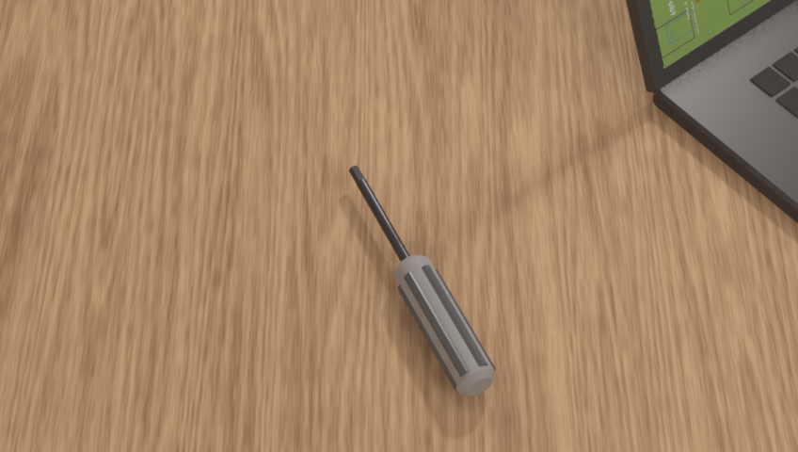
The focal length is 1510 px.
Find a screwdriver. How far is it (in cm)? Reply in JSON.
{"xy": [434, 309], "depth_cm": 72.4}
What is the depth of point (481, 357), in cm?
70.8
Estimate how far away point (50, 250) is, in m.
0.755
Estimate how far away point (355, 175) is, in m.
0.781
